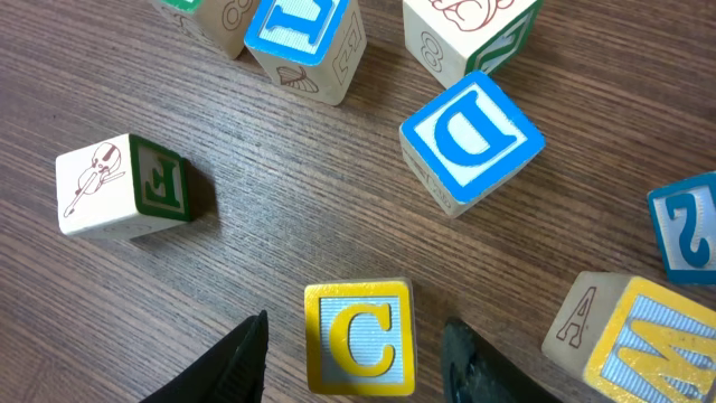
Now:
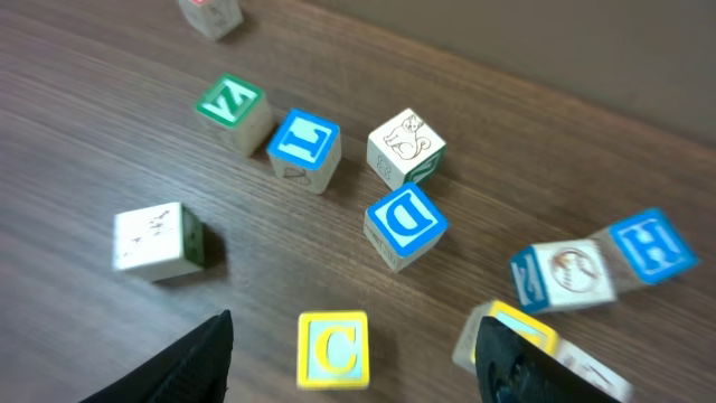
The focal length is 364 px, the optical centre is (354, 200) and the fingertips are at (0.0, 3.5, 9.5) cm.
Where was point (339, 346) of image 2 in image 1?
[367, 335]
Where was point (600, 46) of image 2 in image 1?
out of view
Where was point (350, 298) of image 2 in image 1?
[385, 256]
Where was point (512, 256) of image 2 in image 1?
[658, 189]
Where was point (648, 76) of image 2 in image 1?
out of view
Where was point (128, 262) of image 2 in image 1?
[74, 223]
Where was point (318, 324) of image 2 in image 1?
[333, 300]
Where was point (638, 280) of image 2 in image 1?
out of view
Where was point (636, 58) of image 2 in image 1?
out of view
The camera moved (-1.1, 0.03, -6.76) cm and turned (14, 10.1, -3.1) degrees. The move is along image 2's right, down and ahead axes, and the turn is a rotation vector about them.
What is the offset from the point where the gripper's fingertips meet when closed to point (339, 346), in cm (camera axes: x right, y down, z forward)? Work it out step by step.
In image 1: (367, 335)
Lens distortion: small
With the camera's turn undone = (367, 335) rotated by (-14, -10.1, 3.1) degrees = (288, 450)
Parallax in y = 450 − 346 = 104 px
Pixels from centre = 450 − 200 = 250 px
Depth = (focal length × move down − pixels from centre × move ahead) ÷ parallax = (364 × 0.03 − 250 × (-6.76)) ÷ 104 = (10.92 − (-1690)) ÷ 104 = 1700.92 ÷ 104 = 16.4 cm
Right of the camera = (x − centre x) × depth ÷ focal length = (339 − 354) × 16.4 ÷ 364 = -0.7 cm
Down from the camera = (y − centre y) × depth ÷ focal length = (346 − 200) × 16.4 ÷ 364 = 6.6 cm
From the fingertips = (right, down, depth) − fingertips = (-0.7, 6.6, 16.4) − (0.0, 3.5, 9.5) = (-0.7, 3.1, 6.9) cm
Is that point where the fingertips would close? no
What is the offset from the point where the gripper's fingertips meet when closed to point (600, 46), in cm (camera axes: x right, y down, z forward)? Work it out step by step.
In image 1: out of view, so can't triangulate
Depth by eye ≈ 21.1 cm
Right of the camera ≈ 14.4 cm
Down from the camera ≈ -9.0 cm
From the fingertips = (right, down, depth) − fingertips = (14.4, -9.0, 21.1) − (0.0, 3.5, 9.5) = (14.4, -12.5, 11.6) cm
Is that point where the fingertips would close? no
